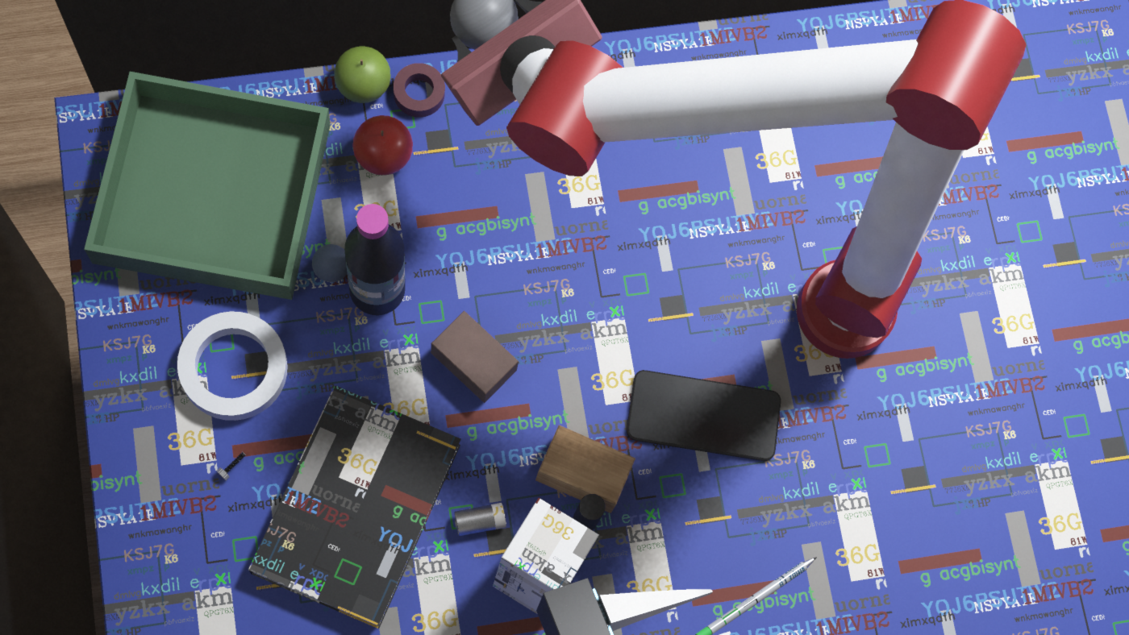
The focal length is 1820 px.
1. Compare the box seen at (543, 555) with the tray seen at (209, 185): which one is closer to the camera?
box
2. Give the depth of pixel (290, 254) relative to the camera. Give it in meters. Number only.
1.92
3. depth from camera for the pen seen at (756, 598)
Give it in meters. Number only.
1.61
4. i need the depth for pixel (847, 485)
Give it in meters. Number only.
1.95
5. Give me the range from the camera to the book seen at (356, 507). Give it in meters. Number only.
1.87
6. How much more depth does pixel (291, 481) have than pixel (906, 78), in meters? Number only.
0.46
7. How far does the box seen at (543, 555) sit from pixel (290, 254), in meters? Number only.
0.45
